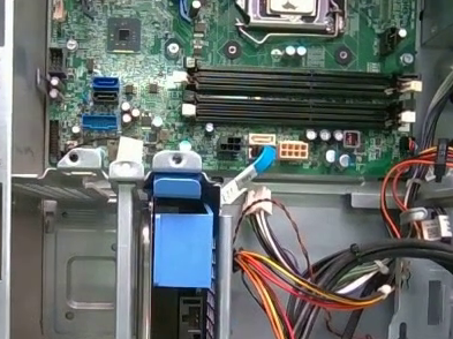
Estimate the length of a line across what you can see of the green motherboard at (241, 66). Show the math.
True size ≈ 24.7 cm
Edges: (48, 66), (413, 66)
Size in the image = 413 − 48 = 365 px
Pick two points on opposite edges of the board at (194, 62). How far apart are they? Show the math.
True size ≈ 24.0 cm
Edges: (61, 61), (413, 66)
Size in the image = √((413 − 61)² + (66 − 61)²) = 352 px
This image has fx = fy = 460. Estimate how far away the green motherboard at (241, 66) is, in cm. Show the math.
Distance from the camera = focal length × true size ÷ size in the image = 460 × 24.7 ÷ 365 = 31.1 cm
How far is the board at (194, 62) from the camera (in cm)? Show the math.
Distance from the camera = focal length × true size ÷ size in the image = 460 × 24.0 ÷ 352 = 31.4 cm
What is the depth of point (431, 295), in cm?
27.4
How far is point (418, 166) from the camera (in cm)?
30.2
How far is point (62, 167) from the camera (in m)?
0.162
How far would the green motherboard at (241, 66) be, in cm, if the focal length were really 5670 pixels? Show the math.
Distance from the camera = focal length × true size ÷ size in the image = 5670 × 24.7 ÷ 365 = 383.7 cm
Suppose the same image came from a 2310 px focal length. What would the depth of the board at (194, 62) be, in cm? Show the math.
Distance from the camera = focal length × true size ÷ size in the image = 2310 × 24.0 ÷ 352 = 157.5 cm
